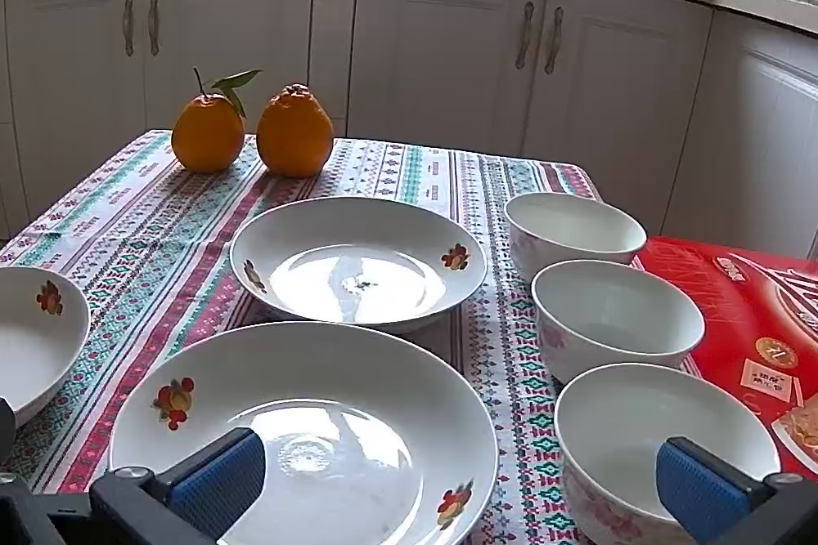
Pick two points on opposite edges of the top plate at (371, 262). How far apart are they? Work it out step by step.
True size ~ 18.1 cm
Edges: (230, 245), (483, 276)
Size in the image = sqrt((483 - 230)**2 + (276 - 245)**2) = 255 px
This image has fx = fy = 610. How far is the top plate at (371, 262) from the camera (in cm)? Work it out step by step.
Depth = focal length * true size / size in the image = 610 * 18.1 / 255 = 43.3 cm
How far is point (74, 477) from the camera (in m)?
0.252
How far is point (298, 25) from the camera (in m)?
1.106
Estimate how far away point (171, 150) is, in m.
0.636
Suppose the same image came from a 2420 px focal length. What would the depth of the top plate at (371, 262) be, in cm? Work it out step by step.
Depth = focal length * true size / size in the image = 2420 * 18.1 / 255 = 171.8 cm
